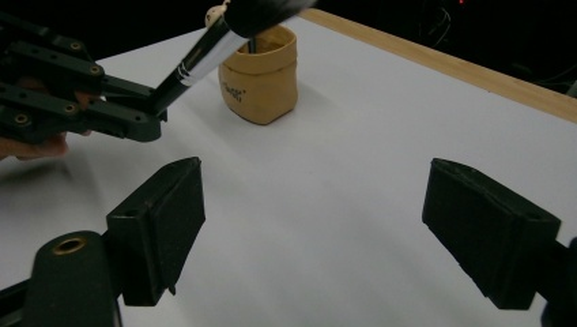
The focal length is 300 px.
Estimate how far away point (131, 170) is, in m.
0.260
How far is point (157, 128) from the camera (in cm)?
18.4
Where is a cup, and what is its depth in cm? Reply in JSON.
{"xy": [257, 71], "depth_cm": 26.0}
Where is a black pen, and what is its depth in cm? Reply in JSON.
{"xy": [211, 55], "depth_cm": 12.9}
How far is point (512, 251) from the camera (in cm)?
6.6
